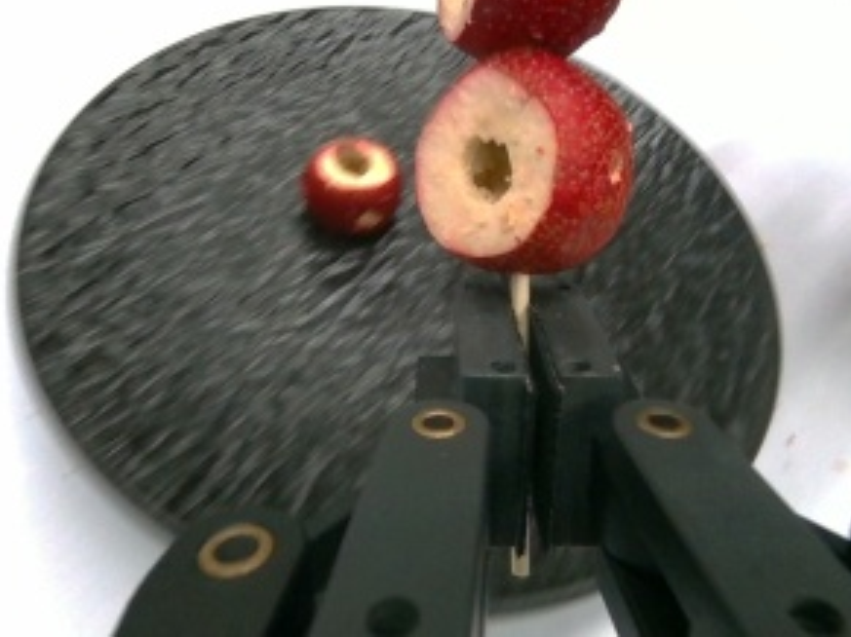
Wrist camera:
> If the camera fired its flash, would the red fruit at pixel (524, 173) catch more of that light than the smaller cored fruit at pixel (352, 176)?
yes
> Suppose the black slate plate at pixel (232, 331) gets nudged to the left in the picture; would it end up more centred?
no
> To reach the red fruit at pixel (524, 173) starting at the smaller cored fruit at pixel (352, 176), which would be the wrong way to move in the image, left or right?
left
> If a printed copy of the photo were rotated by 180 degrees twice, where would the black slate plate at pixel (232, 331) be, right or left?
left
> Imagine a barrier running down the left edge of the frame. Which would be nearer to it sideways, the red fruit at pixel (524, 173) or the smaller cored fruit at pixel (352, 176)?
the smaller cored fruit
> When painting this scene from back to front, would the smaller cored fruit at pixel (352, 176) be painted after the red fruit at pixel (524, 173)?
no
